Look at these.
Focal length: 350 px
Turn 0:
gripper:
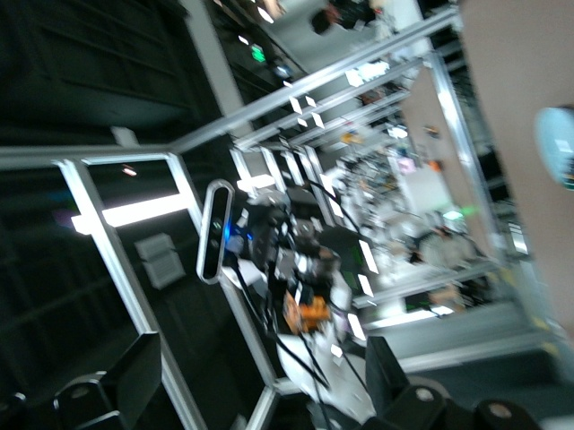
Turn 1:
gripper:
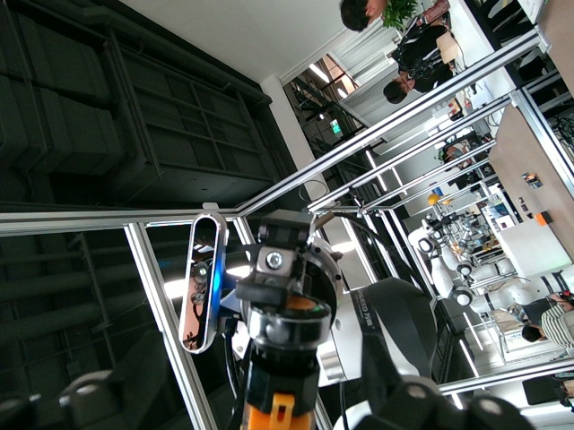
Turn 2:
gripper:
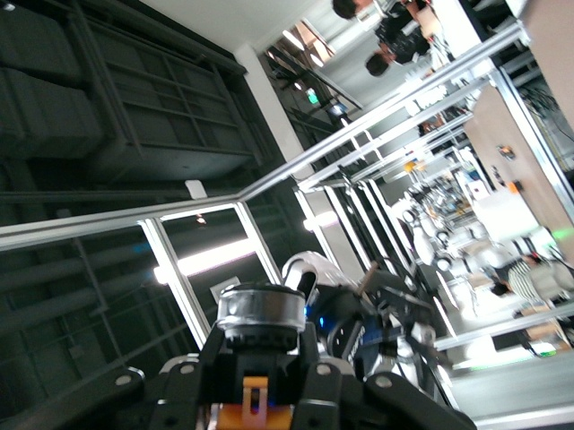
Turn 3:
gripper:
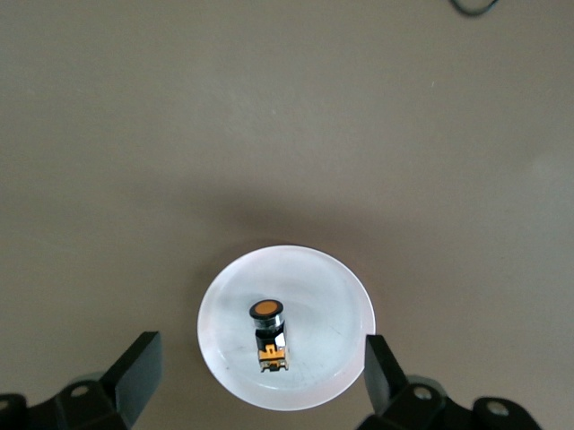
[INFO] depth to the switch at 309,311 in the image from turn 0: 37 cm.
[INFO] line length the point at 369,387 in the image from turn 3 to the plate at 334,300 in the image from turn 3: 23 cm.
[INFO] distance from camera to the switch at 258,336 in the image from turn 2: 13 cm.
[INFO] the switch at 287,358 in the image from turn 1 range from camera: 14 cm.
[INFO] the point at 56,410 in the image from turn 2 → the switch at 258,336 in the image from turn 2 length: 7 cm.
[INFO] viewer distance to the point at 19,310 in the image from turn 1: 231 cm.
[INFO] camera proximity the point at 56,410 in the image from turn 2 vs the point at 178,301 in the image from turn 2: The point at 56,410 in the image from turn 2.
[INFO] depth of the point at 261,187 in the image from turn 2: 146 cm.
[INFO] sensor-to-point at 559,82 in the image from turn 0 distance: 68 cm.
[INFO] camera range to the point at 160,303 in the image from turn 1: 95 cm.
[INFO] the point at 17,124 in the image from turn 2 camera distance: 254 cm.
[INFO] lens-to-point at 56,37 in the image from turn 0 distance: 316 cm.
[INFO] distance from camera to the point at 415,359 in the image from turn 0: 142 cm.
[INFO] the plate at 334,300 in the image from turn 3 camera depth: 37 cm.
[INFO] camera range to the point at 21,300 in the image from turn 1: 234 cm.
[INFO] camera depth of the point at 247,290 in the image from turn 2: 14 cm.
